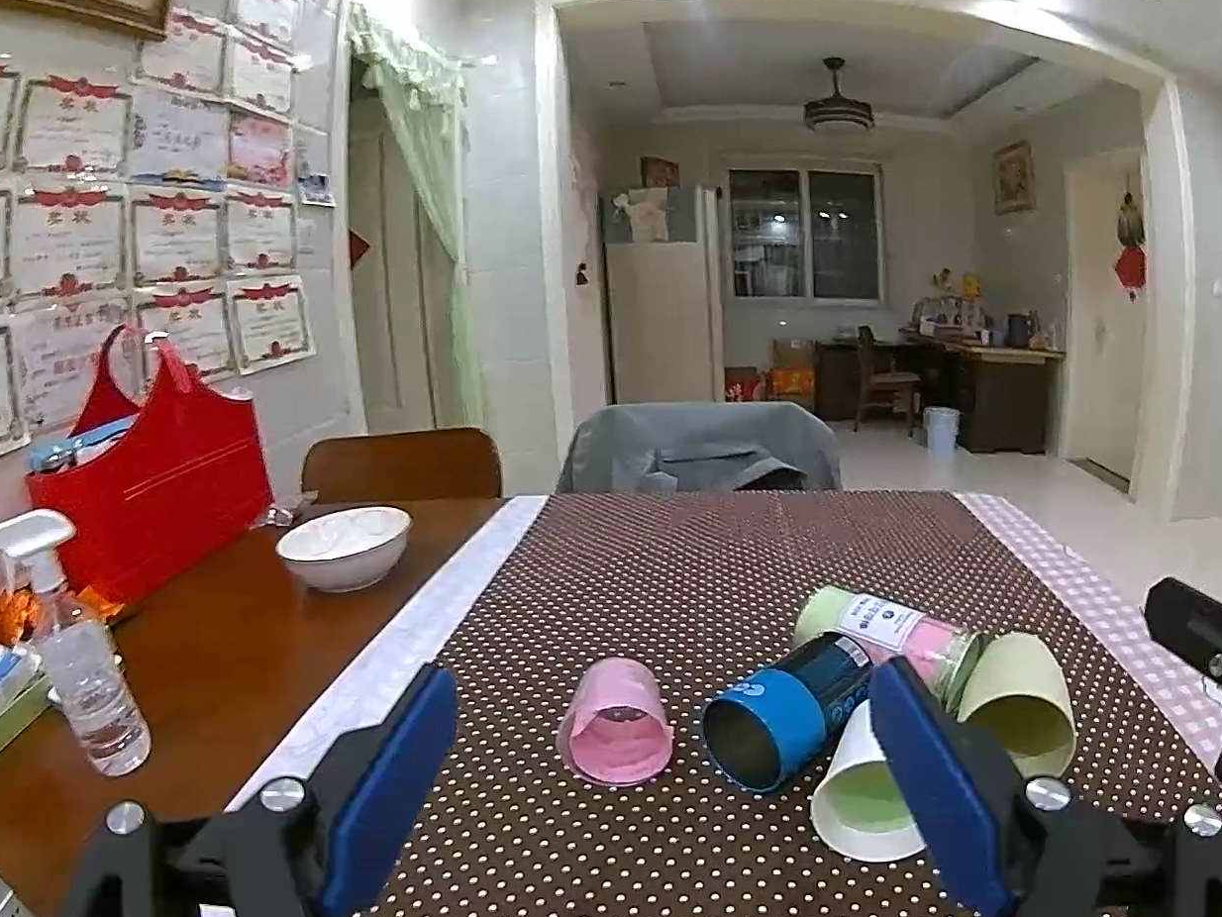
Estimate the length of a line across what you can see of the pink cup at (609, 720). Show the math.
Real size ≈ 6.9 cm
Endpoints: (571, 702), (673, 750)
Size in the image = √((673 − 571)² + (750 − 702)²) = 113 px
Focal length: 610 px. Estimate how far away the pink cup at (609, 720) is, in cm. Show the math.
Depth = focal length × real size ÷ size in the image = 610 × 6.9 ÷ 113 = 37.2 cm
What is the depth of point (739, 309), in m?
4.973
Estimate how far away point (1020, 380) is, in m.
3.524
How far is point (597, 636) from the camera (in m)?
0.539
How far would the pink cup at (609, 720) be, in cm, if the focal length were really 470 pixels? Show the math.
Depth = focal length × real size ÷ size in the image = 470 × 6.9 ÷ 113 = 28.7 cm
